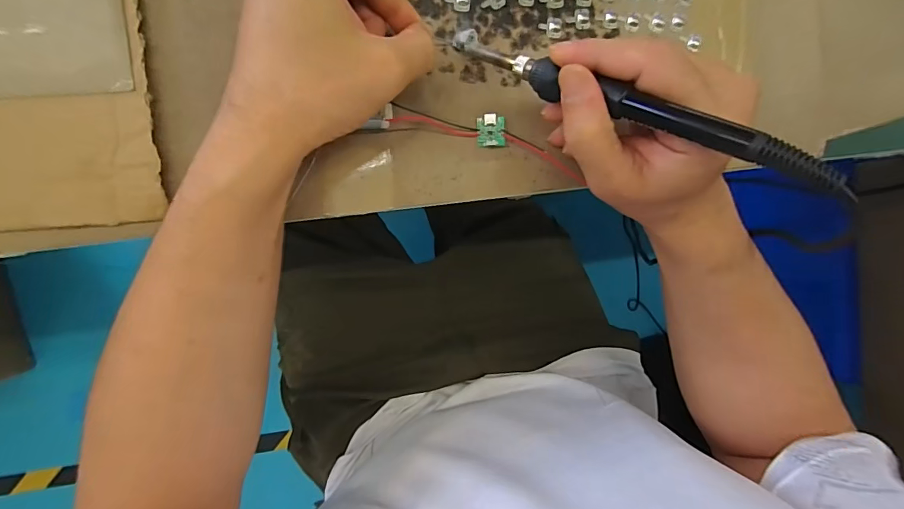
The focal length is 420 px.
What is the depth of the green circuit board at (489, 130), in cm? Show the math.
Opposite edges: (491, 113), (491, 147)
True size parallel to the image plane ≈ 2.3 cm
Apparent size = 147 - 113 = 34 px
Depth = focal length * true size / apparent size = 420 * 2.3 / 34 = 28.4 cm
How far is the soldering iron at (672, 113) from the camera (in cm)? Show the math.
Opposite edges: (454, 47), (847, 179)
True size parallel to the image plane ≈ 20.8 cm
Apparent size = sqrt((847 - 454)^2 + (179 - 47)^2) = 415 px
Depth = focal length * true size / apparent size = 420 * 20.8 / 415 = 21.1 cm
